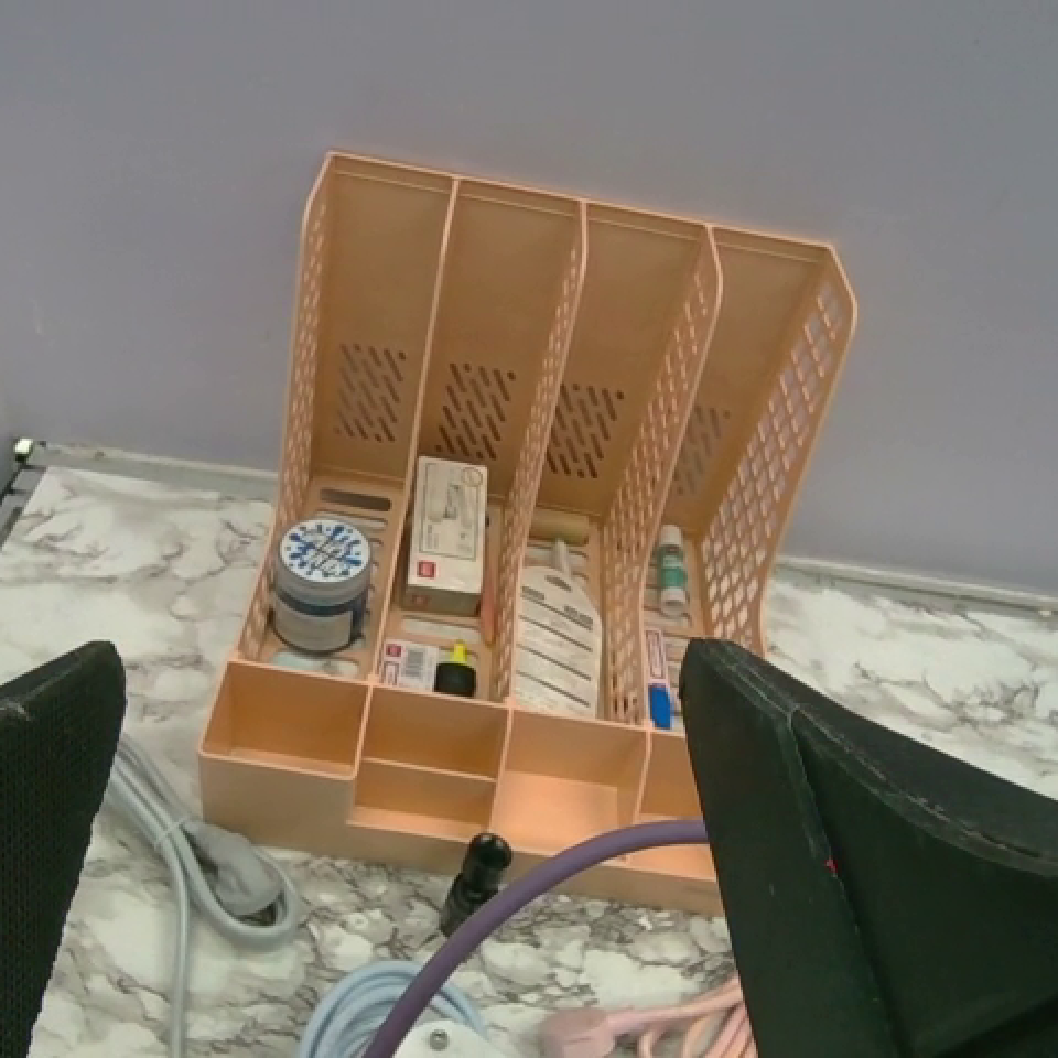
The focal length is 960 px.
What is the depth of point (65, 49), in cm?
56.5
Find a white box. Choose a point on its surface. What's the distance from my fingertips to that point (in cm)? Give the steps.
Where the fingertips would meet: pixel (402, 659), depth ≈ 14.9 cm
White box: pixel (444, 583), depth ≈ 67.2 cm
Ahead = object depth - fingertip depth = 67.2 - 14.9 = 52.3 cm
Right of the fingertips ≈ 0.3 cm
Down from the fingertips ≈ 1.1 cm
Total distance = √(ahead² + right² + down²) = √(52.3² + 0.3² + 1.1²) = 52.3 cm
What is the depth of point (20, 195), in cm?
63.1
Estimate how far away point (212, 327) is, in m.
0.69
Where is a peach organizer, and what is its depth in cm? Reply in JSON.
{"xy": [638, 329], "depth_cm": 64.5}
